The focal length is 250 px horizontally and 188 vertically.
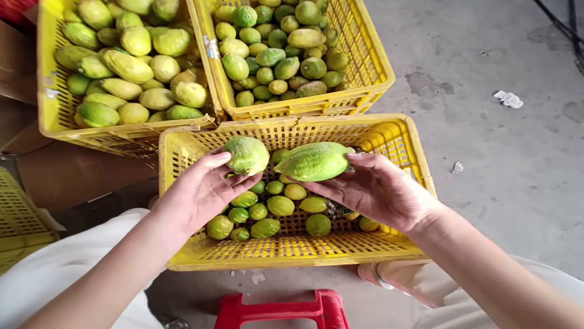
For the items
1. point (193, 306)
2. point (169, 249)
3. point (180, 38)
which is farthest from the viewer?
point (193, 306)

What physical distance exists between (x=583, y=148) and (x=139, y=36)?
48.58 inches

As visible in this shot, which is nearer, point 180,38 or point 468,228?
point 468,228

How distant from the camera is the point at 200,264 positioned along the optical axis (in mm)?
421

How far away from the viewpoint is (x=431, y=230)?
0.796 ft

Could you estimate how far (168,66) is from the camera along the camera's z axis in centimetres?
54.3

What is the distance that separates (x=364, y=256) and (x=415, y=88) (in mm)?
663

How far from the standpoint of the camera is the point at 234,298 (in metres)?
0.63

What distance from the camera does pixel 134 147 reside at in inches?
25.20

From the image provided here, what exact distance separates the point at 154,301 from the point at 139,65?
0.79 metres

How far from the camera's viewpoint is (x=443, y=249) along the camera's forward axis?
0.24 metres

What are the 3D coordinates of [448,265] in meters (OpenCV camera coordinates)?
(0.141, 0.122, 0.240)

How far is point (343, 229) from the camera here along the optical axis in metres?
0.68

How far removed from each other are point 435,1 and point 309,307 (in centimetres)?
124.6

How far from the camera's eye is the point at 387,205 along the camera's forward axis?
262 mm

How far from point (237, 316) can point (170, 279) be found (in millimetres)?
237

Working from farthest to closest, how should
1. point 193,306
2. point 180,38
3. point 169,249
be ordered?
1. point 193,306
2. point 180,38
3. point 169,249

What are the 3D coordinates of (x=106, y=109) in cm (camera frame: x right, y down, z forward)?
(-37.4, -14.5, 47.5)

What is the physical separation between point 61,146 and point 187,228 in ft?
2.72

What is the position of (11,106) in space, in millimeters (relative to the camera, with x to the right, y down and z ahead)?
(-758, -209, 618)

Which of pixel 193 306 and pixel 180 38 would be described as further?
pixel 193 306

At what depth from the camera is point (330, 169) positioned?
0.819 feet

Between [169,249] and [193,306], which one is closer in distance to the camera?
[169,249]
